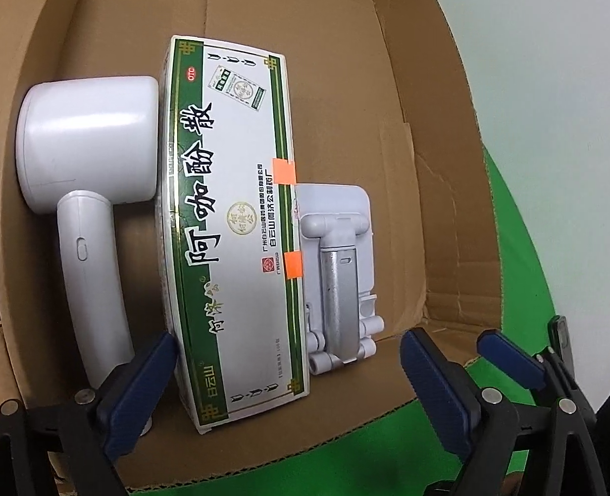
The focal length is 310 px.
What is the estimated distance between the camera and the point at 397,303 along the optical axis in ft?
0.710

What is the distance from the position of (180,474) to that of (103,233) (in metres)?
0.097

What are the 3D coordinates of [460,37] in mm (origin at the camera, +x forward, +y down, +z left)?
(499, -466, -357)

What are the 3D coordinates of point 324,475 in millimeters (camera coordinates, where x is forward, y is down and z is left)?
(156, 146, -15)

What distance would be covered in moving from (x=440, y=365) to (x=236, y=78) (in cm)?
14.2

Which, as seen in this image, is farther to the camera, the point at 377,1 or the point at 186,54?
the point at 377,1

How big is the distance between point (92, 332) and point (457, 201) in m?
0.230

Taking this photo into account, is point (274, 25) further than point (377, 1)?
No

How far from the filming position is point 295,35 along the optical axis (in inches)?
7.18

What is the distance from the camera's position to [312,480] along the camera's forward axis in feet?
0.498

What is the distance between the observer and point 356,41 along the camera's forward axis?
21.0cm

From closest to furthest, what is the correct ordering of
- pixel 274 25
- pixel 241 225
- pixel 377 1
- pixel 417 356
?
pixel 417 356, pixel 241 225, pixel 274 25, pixel 377 1

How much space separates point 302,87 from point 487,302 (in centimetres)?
19.4

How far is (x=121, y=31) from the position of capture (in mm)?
125

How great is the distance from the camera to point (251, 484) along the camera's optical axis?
137 millimetres

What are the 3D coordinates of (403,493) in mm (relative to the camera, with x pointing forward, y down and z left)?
(170, 189, -79)

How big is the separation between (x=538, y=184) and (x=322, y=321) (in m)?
0.524

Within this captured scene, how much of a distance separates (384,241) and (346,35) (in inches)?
6.69

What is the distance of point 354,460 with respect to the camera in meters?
0.168

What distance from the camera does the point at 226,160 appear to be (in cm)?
12.0

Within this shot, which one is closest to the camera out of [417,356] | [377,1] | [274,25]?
[417,356]

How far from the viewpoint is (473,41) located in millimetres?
476
